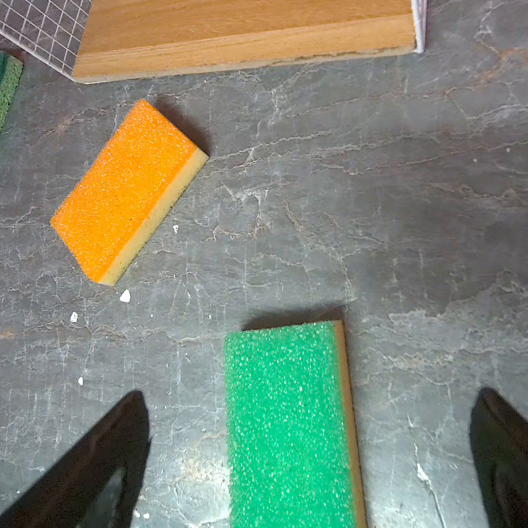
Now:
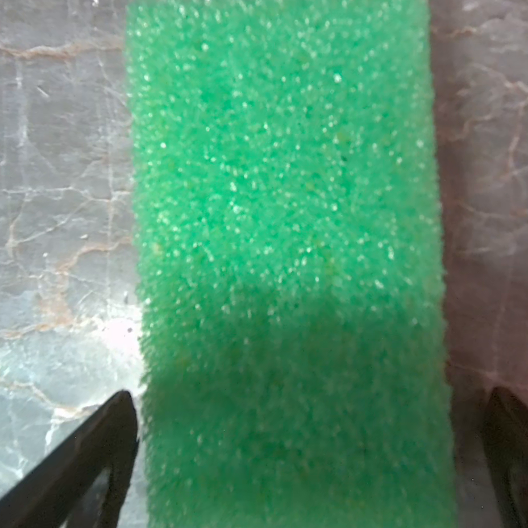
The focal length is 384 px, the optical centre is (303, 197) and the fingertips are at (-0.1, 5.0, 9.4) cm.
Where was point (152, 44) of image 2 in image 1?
[232, 353]
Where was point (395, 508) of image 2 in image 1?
out of view
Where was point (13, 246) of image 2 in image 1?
[173, 435]
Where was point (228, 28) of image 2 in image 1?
[260, 347]
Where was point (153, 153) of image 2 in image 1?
[233, 400]
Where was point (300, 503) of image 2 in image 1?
out of view
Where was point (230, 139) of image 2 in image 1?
[262, 395]
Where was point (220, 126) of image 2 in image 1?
[258, 389]
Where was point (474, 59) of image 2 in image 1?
[369, 345]
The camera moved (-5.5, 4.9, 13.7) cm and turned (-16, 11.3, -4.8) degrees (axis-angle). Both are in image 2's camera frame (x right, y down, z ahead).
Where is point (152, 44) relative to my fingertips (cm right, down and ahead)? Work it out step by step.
In image 1: (232, 353)
Lens distortion: small, but non-square pixels can throw off triangulation
Depth by eye ≈ 8.6 cm
Right of the camera ≈ -3.4 cm
Down from the camera ≈ -3.2 cm
Offset = (right, down, depth) - fingertips = (-3.4, -3.2, 8.6) - (-0.1, 5.0, 9.4) = (-3.3, -8.2, -0.8) cm
Between the fingers? no
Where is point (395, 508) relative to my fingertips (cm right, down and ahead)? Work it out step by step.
In image 1: out of view, so can't triangulate
Depth by eye ≈ 7.9 cm
Right of the camera ≈ 1.9 cm
Down from the camera ≈ 6.1 cm
Offset = (right, down, depth) - fingertips = (1.9, 6.1, 7.9) - (-0.1, 5.0, 9.4) = (2.0, 1.1, -1.5) cm
Between the fingers? yes
